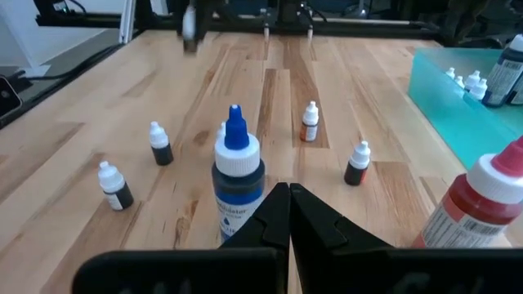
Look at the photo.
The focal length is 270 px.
<question>Someone says the blue bottle located at (x=505, y=73) is nearer to the camera than the blue-capped bottle located at (x=239, y=167). Are they right?</question>
<answer>no</answer>
<question>Which direction, left or right, should a viewer glance to move from the blue bottle located at (x=505, y=73) over to the blue-capped bottle located at (x=239, y=167) in this picture?</question>
<answer>left</answer>
<question>Suppose the blue-capped bottle located at (x=239, y=167) were placed in the blue bottle located at (x=505, y=73)'s spot. Would it appear smaller in the camera image than it does now?</question>
<answer>yes</answer>
<question>Turn the image a quarter turn counterclockwise. Which of the blue bottle located at (x=505, y=73) or the blue-capped bottle located at (x=239, y=167) would then be further right?</question>
<answer>the blue-capped bottle</answer>
<question>If the blue bottle located at (x=505, y=73) were stacked directly on top of the blue-capped bottle located at (x=239, y=167), which way would the blue bottle located at (x=505, y=73) have to shift sideways in the image: right or left?</question>
<answer>left</answer>
<question>Pushing a blind up over this picture from the bottom, which disappears first: the blue bottle located at (x=505, y=73) or the blue-capped bottle located at (x=239, y=167)?</question>
<answer>the blue-capped bottle</answer>
